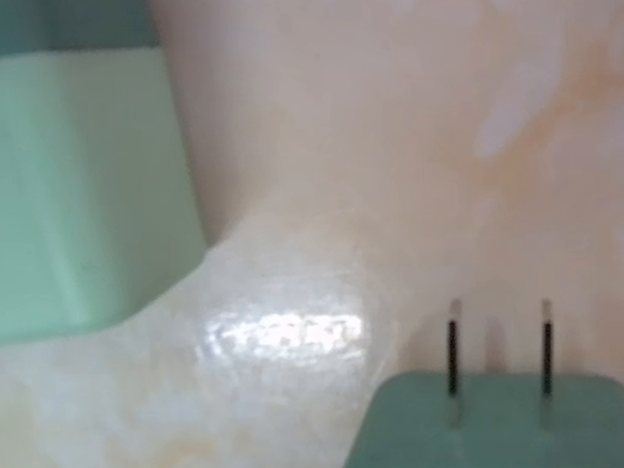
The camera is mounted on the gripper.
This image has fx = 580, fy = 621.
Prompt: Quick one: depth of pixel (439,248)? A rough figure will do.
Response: approx. 92 millimetres

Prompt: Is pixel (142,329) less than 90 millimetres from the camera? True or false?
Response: false

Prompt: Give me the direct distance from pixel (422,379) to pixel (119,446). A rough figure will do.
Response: approx. 58 millimetres

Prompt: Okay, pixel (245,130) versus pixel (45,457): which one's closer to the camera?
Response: pixel (245,130)

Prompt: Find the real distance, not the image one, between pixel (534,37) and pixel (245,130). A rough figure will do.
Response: approx. 47 millimetres

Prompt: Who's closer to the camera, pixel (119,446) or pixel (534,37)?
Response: pixel (534,37)

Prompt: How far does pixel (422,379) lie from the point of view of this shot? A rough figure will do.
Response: approx. 95 millimetres

